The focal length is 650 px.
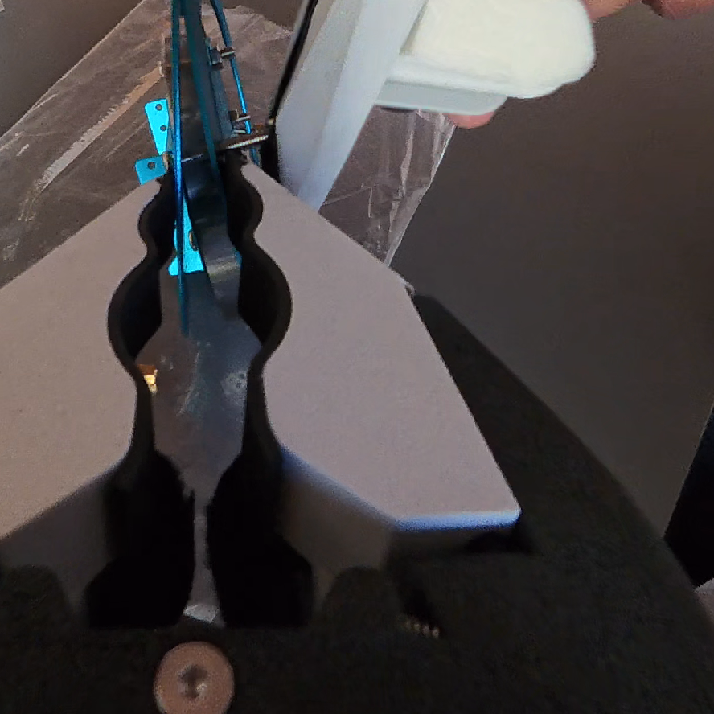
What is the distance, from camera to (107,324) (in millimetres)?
85

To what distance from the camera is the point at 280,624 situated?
19.2 cm

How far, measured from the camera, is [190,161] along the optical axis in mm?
133

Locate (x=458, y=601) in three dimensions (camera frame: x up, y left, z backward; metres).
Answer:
(-0.021, -0.008, -0.068)

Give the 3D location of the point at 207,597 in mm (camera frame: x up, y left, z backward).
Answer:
(-65, 44, -191)

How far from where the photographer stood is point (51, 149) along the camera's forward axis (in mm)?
246

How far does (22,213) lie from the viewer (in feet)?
0.756

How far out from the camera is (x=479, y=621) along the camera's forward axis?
6.7 cm

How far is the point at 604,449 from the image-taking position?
23.0cm

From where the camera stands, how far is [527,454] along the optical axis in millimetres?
82

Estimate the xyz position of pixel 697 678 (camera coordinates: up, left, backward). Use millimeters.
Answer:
(-25, -26, -68)

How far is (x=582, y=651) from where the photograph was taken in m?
0.067
